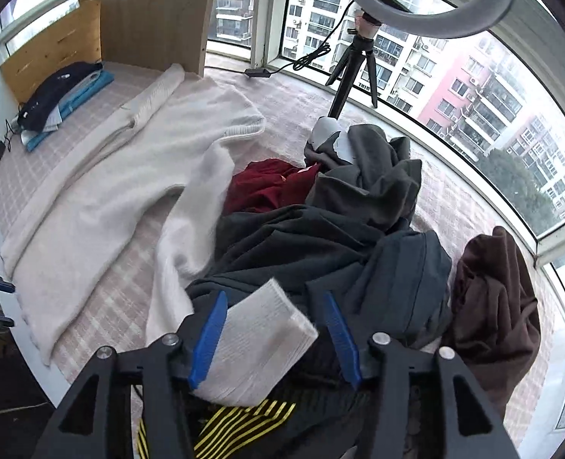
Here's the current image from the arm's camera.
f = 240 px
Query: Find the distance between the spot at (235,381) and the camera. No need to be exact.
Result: 11 centimetres from the camera.
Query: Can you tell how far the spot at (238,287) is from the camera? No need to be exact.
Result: Close to 18 centimetres.
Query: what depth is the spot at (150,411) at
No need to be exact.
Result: Around 4 centimetres.
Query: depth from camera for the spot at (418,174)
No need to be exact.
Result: I'd estimate 16 centimetres.
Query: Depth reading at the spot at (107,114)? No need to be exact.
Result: It's 33 centimetres away.
